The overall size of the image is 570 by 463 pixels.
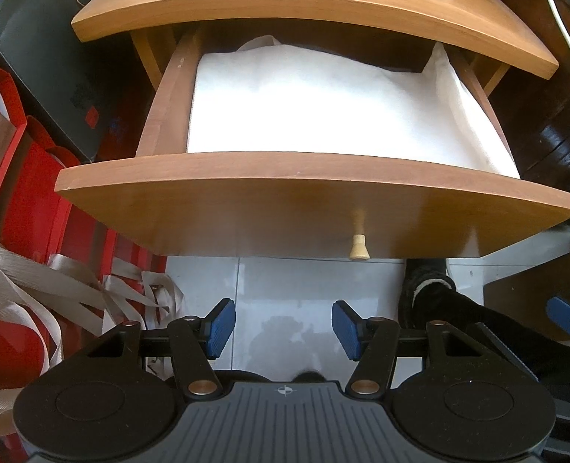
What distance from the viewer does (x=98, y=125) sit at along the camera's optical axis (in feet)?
0.851

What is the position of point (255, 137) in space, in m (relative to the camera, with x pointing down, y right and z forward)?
(-0.088, -0.028, 0.250)

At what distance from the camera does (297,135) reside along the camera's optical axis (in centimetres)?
25.8

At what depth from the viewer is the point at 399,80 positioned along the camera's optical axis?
0.923 ft

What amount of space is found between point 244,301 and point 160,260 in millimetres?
191

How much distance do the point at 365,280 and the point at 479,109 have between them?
40.6 cm

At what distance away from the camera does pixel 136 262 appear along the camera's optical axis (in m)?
0.423

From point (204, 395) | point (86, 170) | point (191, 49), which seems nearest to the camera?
point (204, 395)

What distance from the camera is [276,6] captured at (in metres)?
0.136

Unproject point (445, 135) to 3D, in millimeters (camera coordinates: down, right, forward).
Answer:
(-101, 167, 241)

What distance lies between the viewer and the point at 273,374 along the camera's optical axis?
494 mm

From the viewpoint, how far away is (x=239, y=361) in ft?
1.635

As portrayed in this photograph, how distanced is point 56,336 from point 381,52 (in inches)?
18.08

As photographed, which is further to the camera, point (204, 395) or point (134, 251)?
point (134, 251)

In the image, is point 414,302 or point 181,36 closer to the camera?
point 181,36

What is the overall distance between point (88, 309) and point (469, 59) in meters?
0.552

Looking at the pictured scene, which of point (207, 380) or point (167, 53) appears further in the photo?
point (167, 53)

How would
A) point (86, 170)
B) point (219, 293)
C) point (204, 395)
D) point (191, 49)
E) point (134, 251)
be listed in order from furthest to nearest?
point (219, 293) > point (134, 251) > point (191, 49) > point (86, 170) > point (204, 395)

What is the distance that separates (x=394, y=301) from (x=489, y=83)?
0.443m

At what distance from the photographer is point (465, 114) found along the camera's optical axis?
0.658 ft

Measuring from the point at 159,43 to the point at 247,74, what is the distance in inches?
3.97

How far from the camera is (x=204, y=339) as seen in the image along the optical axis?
8.9cm

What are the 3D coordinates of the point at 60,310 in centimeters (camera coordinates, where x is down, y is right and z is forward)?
(7.8, -23.1, 20.6)
